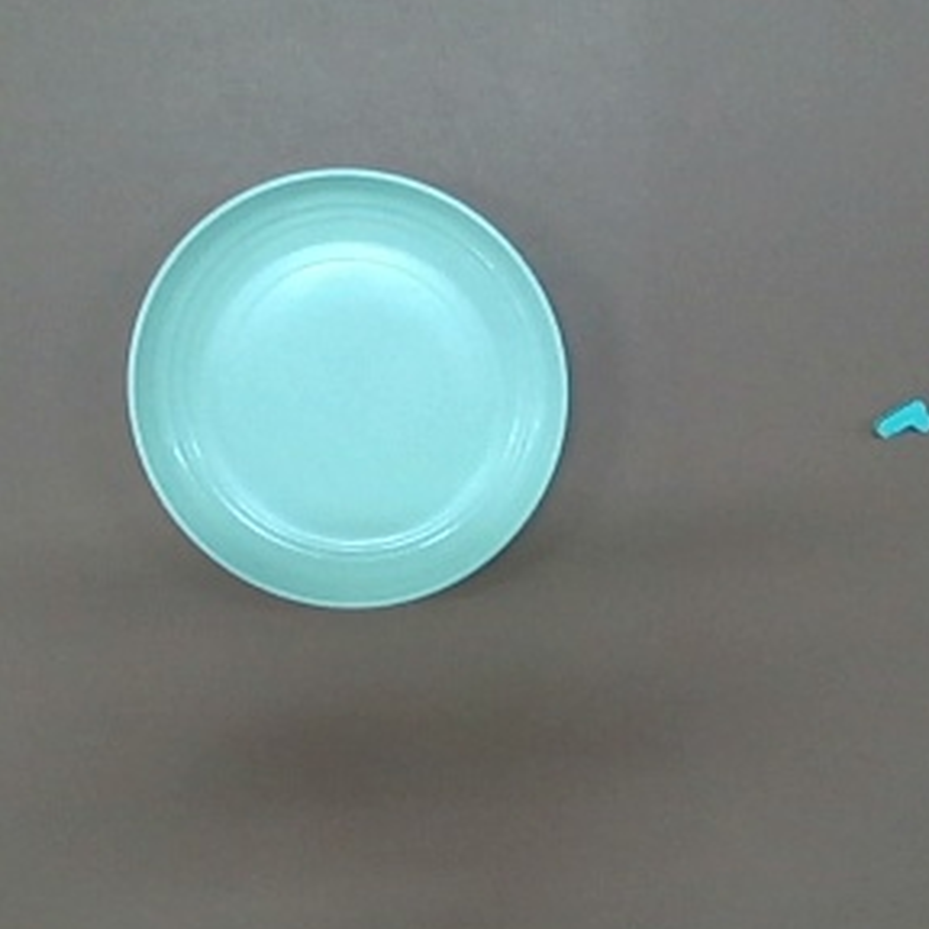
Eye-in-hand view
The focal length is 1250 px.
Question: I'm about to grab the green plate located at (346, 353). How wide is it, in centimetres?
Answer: I'd estimate 19.7 centimetres.

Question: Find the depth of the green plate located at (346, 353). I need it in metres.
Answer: It's 0.580 metres away.

